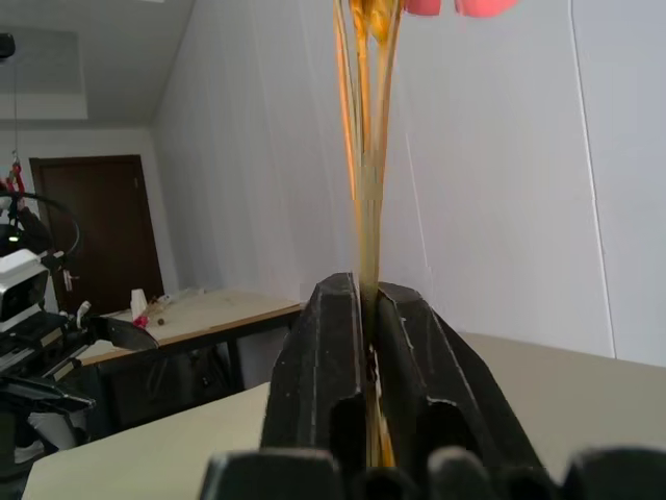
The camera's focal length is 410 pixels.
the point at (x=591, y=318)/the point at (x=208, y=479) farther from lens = point at (x=591, y=318)
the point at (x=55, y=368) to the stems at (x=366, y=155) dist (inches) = 11.7
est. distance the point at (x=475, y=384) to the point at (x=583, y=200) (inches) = 25.7
